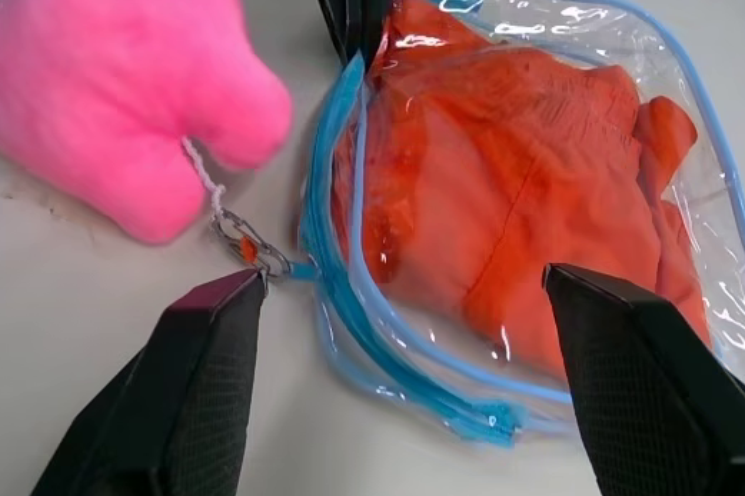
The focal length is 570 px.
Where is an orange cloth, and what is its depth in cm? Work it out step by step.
Location: (514, 159)
Endpoints: (366, 145), (689, 257)
Size in the image = √((689 - 366)² + (257 - 145)²) = 342 px
Physical size ≈ 14.2 cm
Depth = focal length × physical size / size in the image = 570 × 14.2 / 342 = 23.7 cm
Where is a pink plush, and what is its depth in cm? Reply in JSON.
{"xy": [110, 55], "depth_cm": 15.2}
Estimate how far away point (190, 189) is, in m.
0.18
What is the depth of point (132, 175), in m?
0.17
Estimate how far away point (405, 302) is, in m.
0.20
